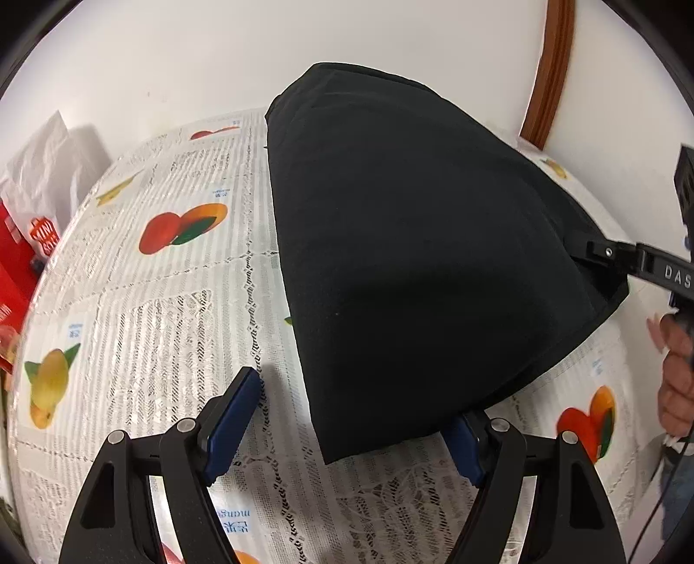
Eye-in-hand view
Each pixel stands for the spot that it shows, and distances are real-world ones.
> What's the length of the vector from point <123, 362> to point <214, 295>? A rough figure will do. Tell me briefly.
It's about 7 cm.
> Given point <142, 332> and point <362, 507>, return the one closer to the camera. Tell me briefly.
Point <362, 507> is the nearer one.
> Can you tell me which is farther away, point <257, 468> or point <123, 362>? Tell me briefly.
Farther: point <123, 362>
> Give me the range from the camera to point <377, 388>. A rough figure will do. Tell me briefly.
8 cm or so.
> Point <362, 507> is how far from point <257, 468>? A rough figure will do. Tell me briefly.
Roughly 5 cm.
> What is the distance between point <377, 388> and point <139, 274>, measured point to point? A rough figure will do. Tell me briefly.
Around 17 cm.
> Is distance camera to point <214, 295> smaller than 8 cm? Reply YES or NO.
NO
> Tell me how far into the scene point <139, 274> sits, measured from the camera. A rough figure will do. Tell me briefly.
Estimated at 15 cm.
